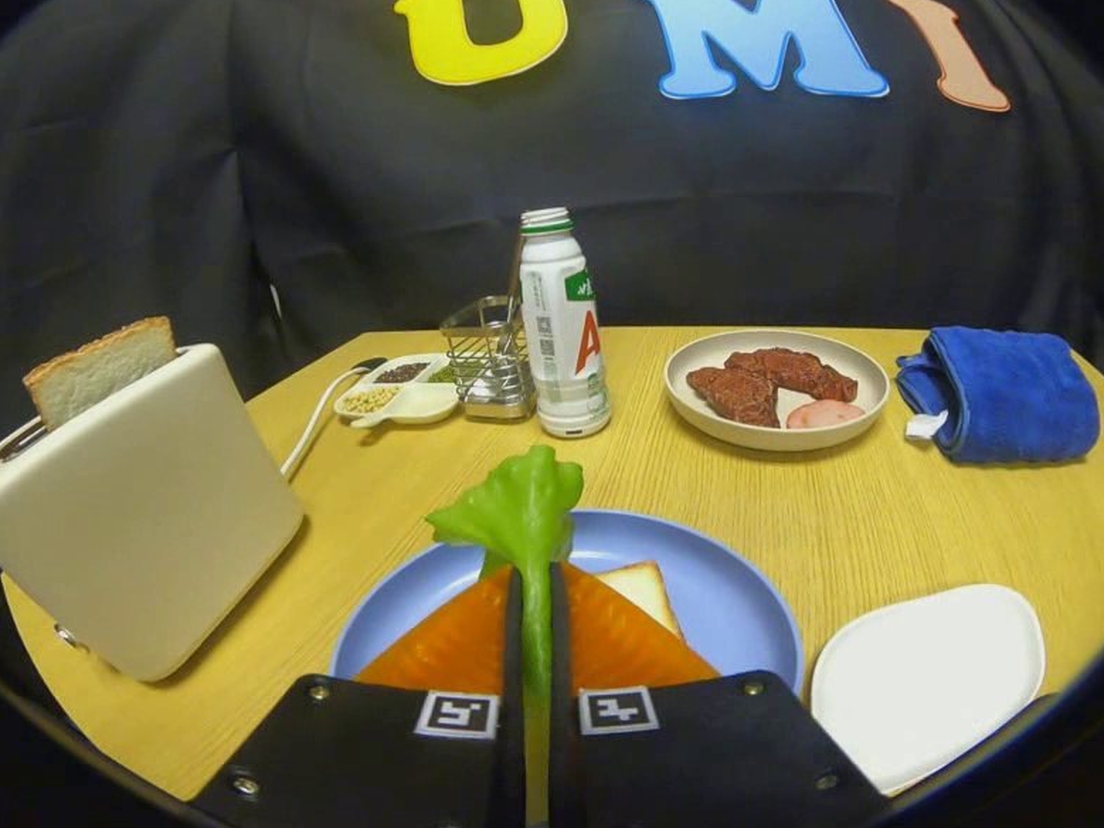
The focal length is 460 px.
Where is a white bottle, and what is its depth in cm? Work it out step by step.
Location: (563, 333)
Edges: (525, 329), (596, 317)
Span in pixels = √((596 − 525)² + (329 − 317)²) = 72 px
Physical span ≈ 5.5 cm
Distance = focal length × physical span ÷ span in pixels = 460 × 5.5 ÷ 72 = 35.1 cm
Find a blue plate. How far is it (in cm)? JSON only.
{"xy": [731, 601], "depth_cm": 18.0}
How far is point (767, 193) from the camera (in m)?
0.542
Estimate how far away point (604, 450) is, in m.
0.366
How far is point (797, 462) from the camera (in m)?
0.297
